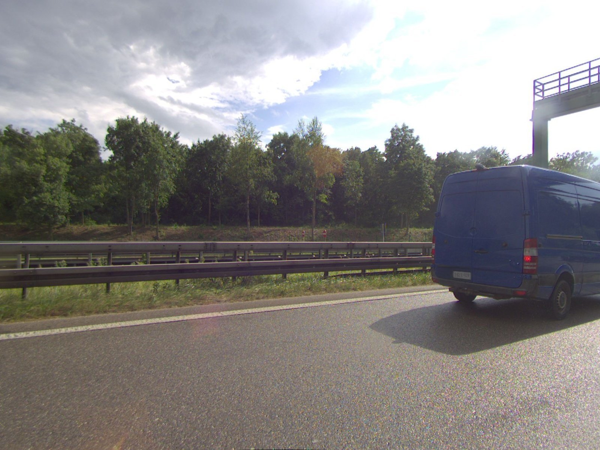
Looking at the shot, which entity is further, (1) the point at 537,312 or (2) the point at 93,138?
(2) the point at 93,138

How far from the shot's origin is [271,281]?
8.50m

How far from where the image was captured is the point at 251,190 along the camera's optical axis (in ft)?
183

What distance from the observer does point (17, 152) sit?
4676cm

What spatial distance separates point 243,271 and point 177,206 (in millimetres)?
75151

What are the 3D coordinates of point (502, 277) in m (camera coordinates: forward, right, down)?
(6.07, 3.25, 0.81)

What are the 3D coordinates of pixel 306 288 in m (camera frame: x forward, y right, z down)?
(8.59, 0.15, 1.41)

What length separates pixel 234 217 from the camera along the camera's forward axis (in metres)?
67.4

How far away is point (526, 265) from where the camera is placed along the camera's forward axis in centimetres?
613

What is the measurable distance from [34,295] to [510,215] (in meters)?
8.31

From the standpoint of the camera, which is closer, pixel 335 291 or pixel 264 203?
pixel 335 291

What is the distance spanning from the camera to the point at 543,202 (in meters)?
6.61

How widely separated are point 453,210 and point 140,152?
4925 centimetres

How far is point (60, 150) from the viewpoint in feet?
137

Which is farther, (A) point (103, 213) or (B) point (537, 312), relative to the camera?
(A) point (103, 213)

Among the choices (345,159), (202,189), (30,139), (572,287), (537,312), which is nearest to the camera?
(537,312)

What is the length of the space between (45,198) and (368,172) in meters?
51.6

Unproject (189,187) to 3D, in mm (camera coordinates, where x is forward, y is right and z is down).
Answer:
(66283, -20022, -6535)

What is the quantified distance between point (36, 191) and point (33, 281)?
40.8 metres

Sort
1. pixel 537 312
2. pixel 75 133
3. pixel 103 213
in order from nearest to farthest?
1. pixel 537 312
2. pixel 75 133
3. pixel 103 213

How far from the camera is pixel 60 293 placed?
641 centimetres

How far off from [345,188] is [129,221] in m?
36.2

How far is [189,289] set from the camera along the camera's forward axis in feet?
24.2
